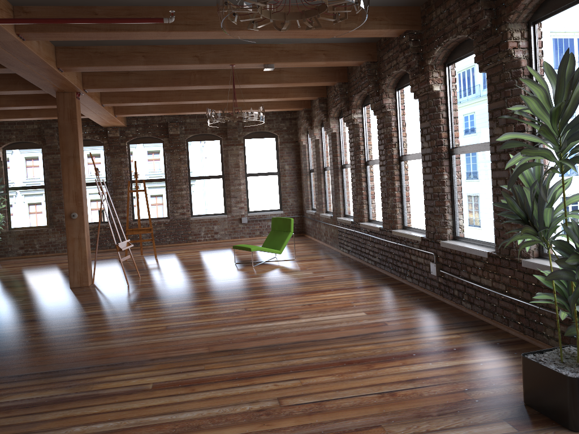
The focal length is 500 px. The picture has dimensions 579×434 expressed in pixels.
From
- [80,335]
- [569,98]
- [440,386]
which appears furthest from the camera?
[80,335]

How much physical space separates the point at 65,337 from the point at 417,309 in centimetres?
373

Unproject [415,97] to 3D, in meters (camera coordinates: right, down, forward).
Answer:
(1.54, -1.18, 6.12)

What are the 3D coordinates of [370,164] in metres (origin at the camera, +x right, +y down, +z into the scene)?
(1.35, -0.50, 8.38)

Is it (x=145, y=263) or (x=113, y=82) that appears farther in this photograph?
(x=145, y=263)

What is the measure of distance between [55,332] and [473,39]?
17.2 ft

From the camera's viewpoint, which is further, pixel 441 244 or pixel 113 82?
pixel 113 82

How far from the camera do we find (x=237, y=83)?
8.31 m

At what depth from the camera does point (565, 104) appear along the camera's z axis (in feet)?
8.90

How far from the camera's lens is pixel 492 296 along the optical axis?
187 inches

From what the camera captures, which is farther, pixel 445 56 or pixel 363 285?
pixel 363 285

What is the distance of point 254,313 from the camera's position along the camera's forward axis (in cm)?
570

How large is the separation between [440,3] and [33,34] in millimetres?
4212

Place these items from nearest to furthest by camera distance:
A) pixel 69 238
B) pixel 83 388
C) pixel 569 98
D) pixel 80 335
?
pixel 569 98 → pixel 83 388 → pixel 80 335 → pixel 69 238

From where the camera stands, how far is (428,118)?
19.1 feet

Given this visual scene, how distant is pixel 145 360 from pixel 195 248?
25.5 ft

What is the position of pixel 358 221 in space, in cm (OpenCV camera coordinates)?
(120, 48, 873)

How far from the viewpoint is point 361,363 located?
3.97 metres

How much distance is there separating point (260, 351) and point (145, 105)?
25.7 feet

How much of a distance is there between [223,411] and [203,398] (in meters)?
0.29

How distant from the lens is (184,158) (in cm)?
1297

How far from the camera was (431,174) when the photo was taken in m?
5.84

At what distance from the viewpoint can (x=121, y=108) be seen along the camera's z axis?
35.4 feet
